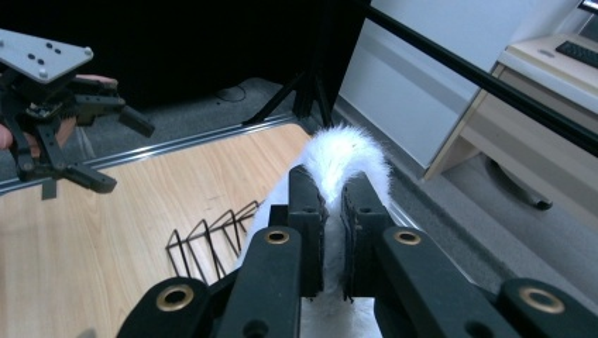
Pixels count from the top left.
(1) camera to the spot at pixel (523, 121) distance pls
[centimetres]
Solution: 116.7 cm
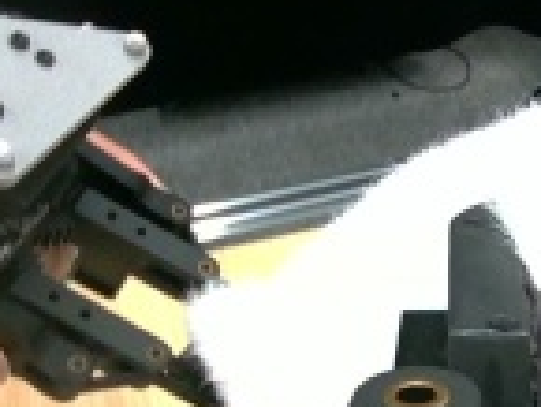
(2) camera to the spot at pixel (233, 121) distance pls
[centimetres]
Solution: 169.8 cm
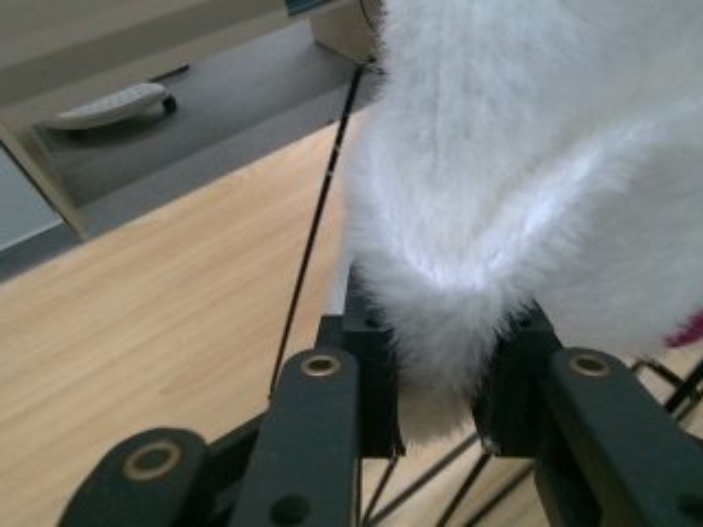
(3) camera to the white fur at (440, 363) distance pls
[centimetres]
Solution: 8.4 cm
